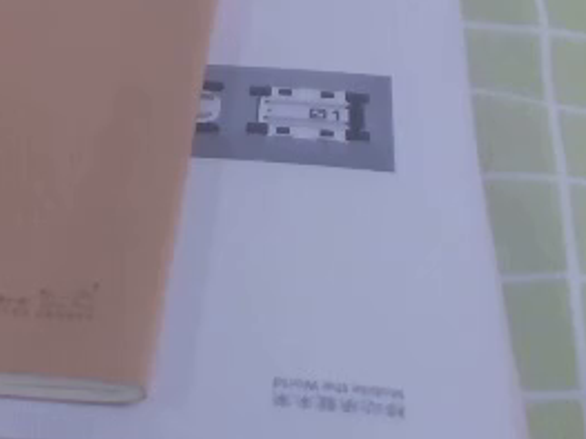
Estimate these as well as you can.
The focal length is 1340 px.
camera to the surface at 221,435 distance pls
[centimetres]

Measured from the camera, the surface at 221,435 is 26.8 centimetres away.

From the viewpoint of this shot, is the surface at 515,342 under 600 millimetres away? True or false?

true

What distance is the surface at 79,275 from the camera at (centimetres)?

The surface at 79,275 has a depth from the camera of 29.1 centimetres.

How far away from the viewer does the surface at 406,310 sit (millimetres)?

The surface at 406,310 has a depth from the camera of 304 millimetres.

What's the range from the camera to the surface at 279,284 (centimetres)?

The surface at 279,284 sits 30.7 centimetres from the camera.

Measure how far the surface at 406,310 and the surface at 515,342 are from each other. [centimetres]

Measured in 3D, the distance from the surface at 406,310 to the surface at 515,342 is 3.5 centimetres.

